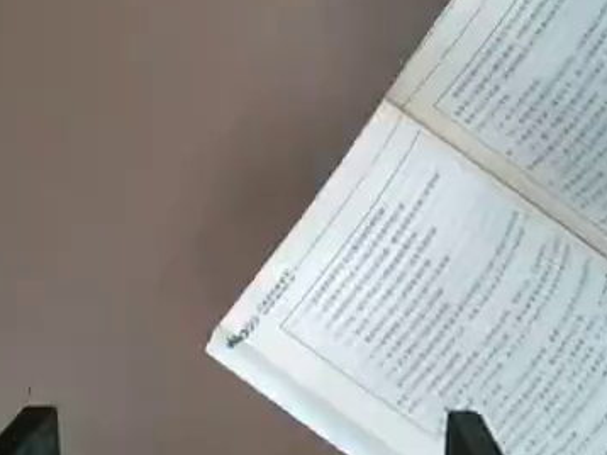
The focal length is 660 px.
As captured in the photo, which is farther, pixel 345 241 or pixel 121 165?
pixel 121 165

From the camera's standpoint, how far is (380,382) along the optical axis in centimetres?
33.1

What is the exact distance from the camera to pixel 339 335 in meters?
0.325

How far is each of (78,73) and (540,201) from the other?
0.822 feet

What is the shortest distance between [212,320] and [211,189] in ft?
0.227

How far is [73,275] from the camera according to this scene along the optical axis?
345 mm

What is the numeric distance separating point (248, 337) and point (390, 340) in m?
0.070

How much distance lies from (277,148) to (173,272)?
85mm

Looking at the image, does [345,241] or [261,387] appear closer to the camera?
[345,241]

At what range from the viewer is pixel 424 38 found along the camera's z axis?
34.5cm

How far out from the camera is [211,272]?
0.350 m

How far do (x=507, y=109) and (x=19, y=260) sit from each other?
10.45 inches

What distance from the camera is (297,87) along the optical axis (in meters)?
0.349

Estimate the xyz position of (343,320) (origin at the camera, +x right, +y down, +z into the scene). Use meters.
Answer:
(0.019, 0.045, 0.323)

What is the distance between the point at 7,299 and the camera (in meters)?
0.343

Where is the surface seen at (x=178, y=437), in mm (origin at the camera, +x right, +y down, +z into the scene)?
(-66, 111, 351)

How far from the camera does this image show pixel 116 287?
1.136 feet

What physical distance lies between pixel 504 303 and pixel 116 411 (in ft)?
0.682

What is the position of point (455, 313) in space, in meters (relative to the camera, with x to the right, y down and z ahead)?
(0.074, 0.042, 0.324)

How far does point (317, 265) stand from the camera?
31.8 cm
